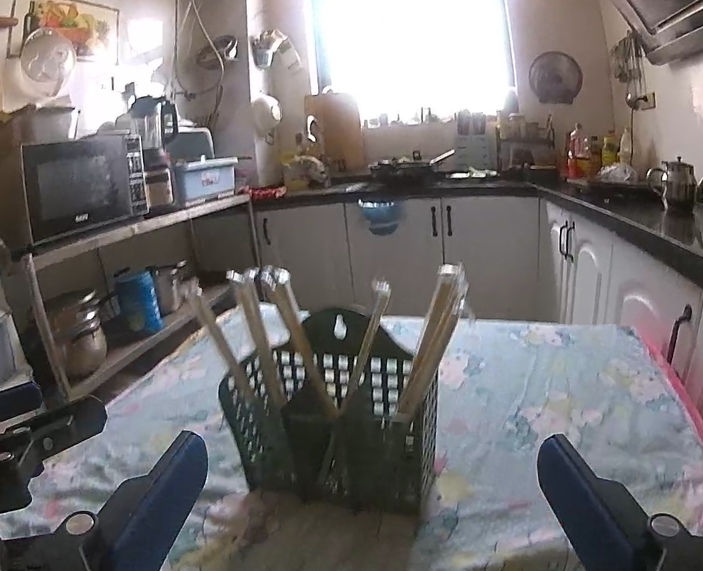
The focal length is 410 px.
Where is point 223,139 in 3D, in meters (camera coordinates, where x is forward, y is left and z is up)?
(2.019, 0.682, 0.787)

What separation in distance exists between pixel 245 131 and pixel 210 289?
0.897 m

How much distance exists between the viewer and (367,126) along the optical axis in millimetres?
2188

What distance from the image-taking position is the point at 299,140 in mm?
1922

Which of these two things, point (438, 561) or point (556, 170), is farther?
point (556, 170)

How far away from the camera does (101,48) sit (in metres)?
1.256

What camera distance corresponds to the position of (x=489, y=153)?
6.587ft

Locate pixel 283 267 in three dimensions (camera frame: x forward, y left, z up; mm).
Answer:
(1903, 320, 87)

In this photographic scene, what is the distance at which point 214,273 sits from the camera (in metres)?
1.917

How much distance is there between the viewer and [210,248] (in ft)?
6.391

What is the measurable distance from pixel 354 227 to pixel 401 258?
0.790 ft

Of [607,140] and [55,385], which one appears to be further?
[607,140]

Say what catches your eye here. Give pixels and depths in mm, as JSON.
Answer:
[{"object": "basket", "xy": [337, 441], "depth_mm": 301}]

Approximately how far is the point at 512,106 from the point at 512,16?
554 millimetres

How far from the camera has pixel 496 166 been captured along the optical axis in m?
2.009

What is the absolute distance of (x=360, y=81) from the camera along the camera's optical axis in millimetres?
2194

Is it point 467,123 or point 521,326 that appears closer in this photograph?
point 521,326

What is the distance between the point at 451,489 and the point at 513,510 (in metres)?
0.062
